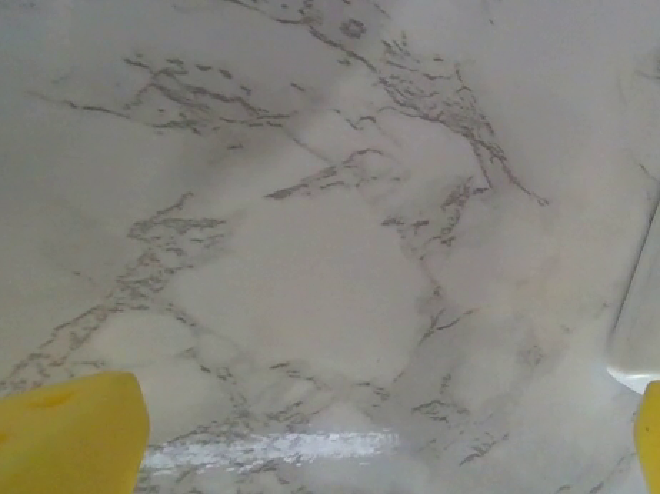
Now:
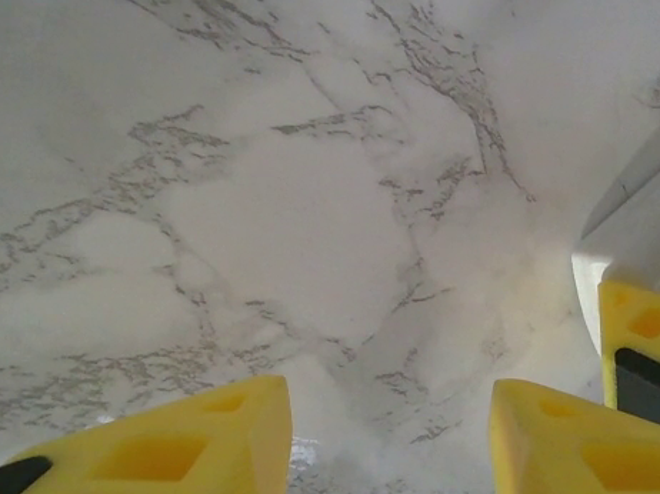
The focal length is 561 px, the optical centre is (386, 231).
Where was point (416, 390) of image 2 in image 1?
[456, 413]
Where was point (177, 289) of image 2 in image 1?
[202, 368]
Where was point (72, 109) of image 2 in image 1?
[69, 225]
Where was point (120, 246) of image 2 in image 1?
[140, 341]
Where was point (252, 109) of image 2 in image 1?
[241, 183]
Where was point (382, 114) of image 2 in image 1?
[372, 157]
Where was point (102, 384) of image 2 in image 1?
[149, 471]
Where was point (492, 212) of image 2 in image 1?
[504, 224]
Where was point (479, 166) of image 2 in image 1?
[483, 183]
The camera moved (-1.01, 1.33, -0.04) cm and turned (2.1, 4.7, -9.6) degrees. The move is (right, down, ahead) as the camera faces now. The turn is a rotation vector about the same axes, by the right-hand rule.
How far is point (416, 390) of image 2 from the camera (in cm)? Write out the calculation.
Match in image 1: (456, 413)
Lens distortion: small
Corrected for the turn = (456, 413) rotated by (-2.1, -4.7, 9.6) degrees = (377, 440)
Shift in y = 440 - 390 = 50 px
Pixels from centre = 440 - 231 = 209 px
Depth = (focal length · move down - pixels from centre · move ahead) / shift = (561 · 1.33 - 209 · (-0.04)) / 50 = (746.13 - (-8.36)) / 50 = 754.49 / 50 = 15.1 cm
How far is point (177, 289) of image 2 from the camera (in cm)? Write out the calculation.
Match in image 1: (202, 368)
Lens distortion: small
Corrected for the turn = (202, 368) rotated by (-2.1, -4.7, 9.6) degrees = (125, 357)
Shift in y = 357 - 289 = 68 px
Pixels from centre = 357 - 231 = 126 px
Depth = (focal length · move down - pixels from centre · move ahead) / shift = (561 · 1.33 - 126 · (-0.04)) / 68 = (746.13 - (-5.04)) / 68 = 751.17 / 68 = 11.0 cm
